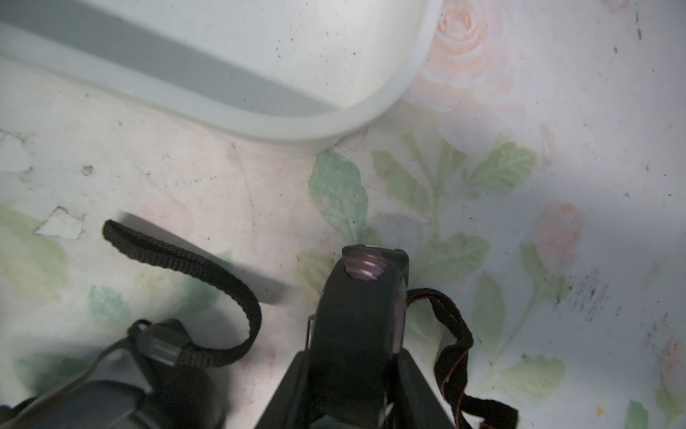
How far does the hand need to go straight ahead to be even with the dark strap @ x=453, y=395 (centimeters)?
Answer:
Roughly 1.9 cm ahead of the tips.
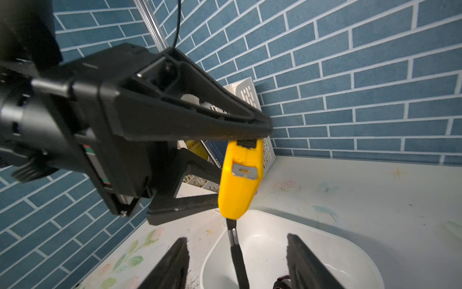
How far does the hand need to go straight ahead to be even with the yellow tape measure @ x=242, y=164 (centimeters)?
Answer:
Roughly 1.7 cm ahead of the tips.
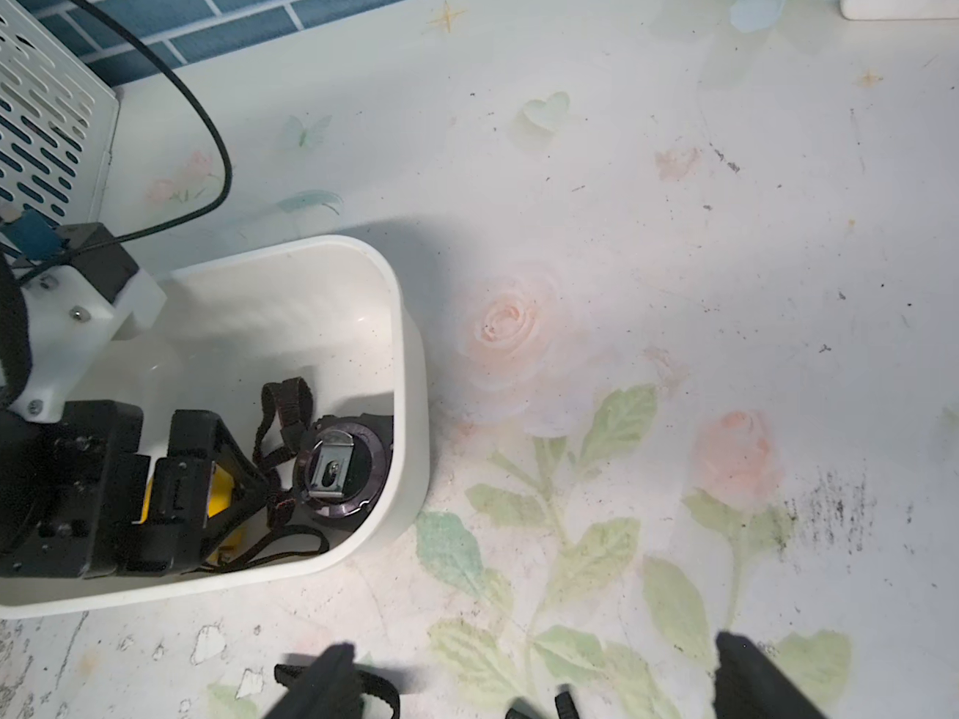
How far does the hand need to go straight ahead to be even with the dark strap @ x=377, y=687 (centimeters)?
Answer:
Roughly 9.7 cm ahead of the tips.
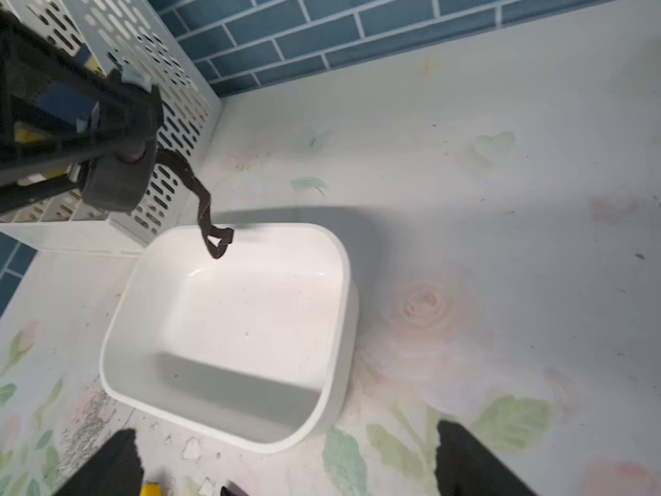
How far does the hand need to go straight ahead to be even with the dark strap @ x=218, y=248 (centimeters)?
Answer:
Roughly 25.8 cm ahead of the tips.
